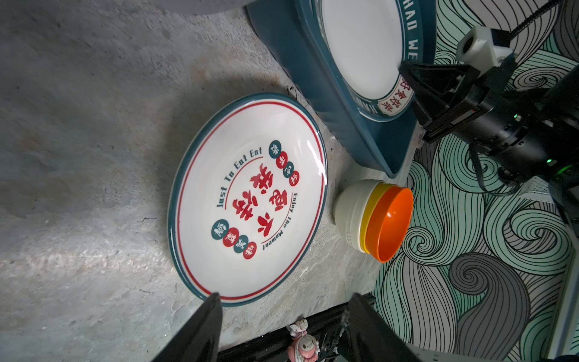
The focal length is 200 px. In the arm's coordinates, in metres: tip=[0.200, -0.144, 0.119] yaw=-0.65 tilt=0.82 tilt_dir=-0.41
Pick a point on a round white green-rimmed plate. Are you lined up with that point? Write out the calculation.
Round white green-rimmed plate: pixel (248, 192)
Spot straight below the gripper: (190, 229)
Offset right in the image: about 0.064 m
Offset up in the image: about 0.011 m
Image right, in the arm's axes = (cos(yaw), sin(yaw)) = (cos(-0.65), sin(-0.65)) = (0.796, -0.605)
Image up, in the arm's axes = (-sin(yaw), cos(yaw)) = (0.605, 0.796)
Move = offset right * image right + offset up * image up = 0.064 * (0.796, -0.605) + 0.011 * (0.605, 0.796) = (0.058, -0.030) m
Goal = tip + move = (0.200, -0.144) + (0.058, -0.030) = (0.258, -0.174) m
Length of the move = sqrt(0.058^2 + (-0.030)^2) = 0.065 m
Lined up (within 0.02 m)? 0.065 >= 0.02, so no
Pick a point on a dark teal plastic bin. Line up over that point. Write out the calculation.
Dark teal plastic bin: pixel (284, 23)
Spot straight below the gripper: (190, 229)
Offset right in the image: about 0.066 m
Offset up in the image: about 0.137 m
Image right, in the arm's axes = (cos(yaw), sin(yaw)) = (cos(-0.65), sin(-0.65)) = (0.796, -0.605)
Image up, in the arm's axes = (-sin(yaw), cos(yaw)) = (0.605, 0.796)
Move = offset right * image right + offset up * image up = 0.066 * (0.796, -0.605) + 0.137 * (0.605, 0.796) = (0.135, 0.069) m
Goal = tip + move = (0.200, -0.144) + (0.135, 0.069) = (0.335, -0.075) m
Length of the move = sqrt(0.135^2 + 0.069^2) = 0.152 m
Lined up before the move (within 0.02 m)? 0.152 >= 0.02, so no
